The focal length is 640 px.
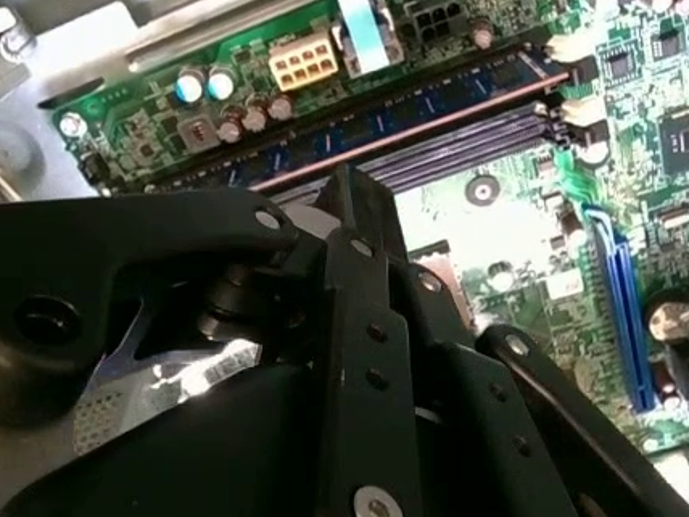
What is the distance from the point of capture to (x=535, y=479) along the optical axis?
78mm

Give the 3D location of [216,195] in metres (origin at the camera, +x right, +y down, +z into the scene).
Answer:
(-0.023, -0.011, 0.112)

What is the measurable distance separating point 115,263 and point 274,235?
3.7 cm

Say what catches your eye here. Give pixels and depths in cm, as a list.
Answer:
- ram [443, 107]: 17.5 cm

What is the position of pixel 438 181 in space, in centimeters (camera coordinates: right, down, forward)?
(3.2, -2.6, 21.5)

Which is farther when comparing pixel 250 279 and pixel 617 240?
pixel 617 240

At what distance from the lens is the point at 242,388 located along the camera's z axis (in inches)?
3.23

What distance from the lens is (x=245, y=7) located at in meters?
0.194

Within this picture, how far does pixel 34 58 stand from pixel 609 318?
0.230m

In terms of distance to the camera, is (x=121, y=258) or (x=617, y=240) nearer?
(x=121, y=258)

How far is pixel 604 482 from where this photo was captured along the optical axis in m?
0.097

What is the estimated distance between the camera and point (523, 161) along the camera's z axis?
0.218m

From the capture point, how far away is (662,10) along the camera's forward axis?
7.11 inches

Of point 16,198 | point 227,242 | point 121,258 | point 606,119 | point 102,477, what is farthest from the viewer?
point 16,198

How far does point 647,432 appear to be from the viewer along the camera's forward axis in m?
0.297

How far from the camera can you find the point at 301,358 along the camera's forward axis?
0.329ft
